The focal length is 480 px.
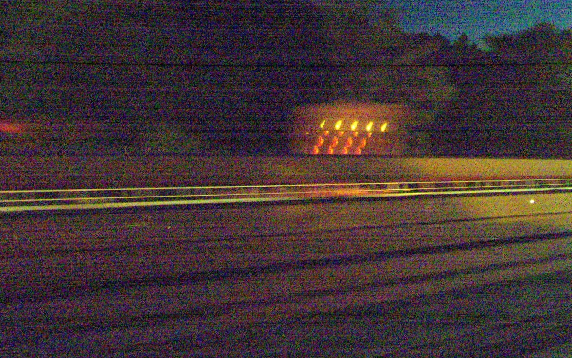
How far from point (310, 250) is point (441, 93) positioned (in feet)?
130

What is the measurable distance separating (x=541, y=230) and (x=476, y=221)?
85 centimetres

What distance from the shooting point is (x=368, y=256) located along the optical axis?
3.54 meters

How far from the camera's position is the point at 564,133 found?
5134 centimetres

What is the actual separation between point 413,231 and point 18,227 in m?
2.50

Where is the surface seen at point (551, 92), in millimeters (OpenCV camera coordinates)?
(33666, -10516, 57534)

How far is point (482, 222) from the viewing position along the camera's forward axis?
12.5 feet

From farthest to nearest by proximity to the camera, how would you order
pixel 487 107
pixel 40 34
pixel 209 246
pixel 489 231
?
1. pixel 487 107
2. pixel 40 34
3. pixel 489 231
4. pixel 209 246

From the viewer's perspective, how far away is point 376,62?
136 feet

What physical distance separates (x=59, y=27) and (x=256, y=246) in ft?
128

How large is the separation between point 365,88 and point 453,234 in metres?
37.8

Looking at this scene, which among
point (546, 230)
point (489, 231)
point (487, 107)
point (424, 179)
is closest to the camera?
point (424, 179)

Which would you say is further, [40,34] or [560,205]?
[40,34]

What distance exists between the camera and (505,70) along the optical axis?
52.7m

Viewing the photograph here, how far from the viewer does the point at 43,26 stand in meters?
29.2

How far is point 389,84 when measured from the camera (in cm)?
3840

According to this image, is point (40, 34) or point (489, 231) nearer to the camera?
point (489, 231)

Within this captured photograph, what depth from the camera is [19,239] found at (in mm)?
2459

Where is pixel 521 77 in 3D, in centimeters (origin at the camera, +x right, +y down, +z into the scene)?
(2654, -1095, 5124)

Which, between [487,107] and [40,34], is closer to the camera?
[40,34]

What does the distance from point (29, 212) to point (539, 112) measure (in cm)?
5846

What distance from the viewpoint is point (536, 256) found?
4246 mm

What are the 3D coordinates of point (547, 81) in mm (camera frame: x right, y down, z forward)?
(28572, -10159, 49533)
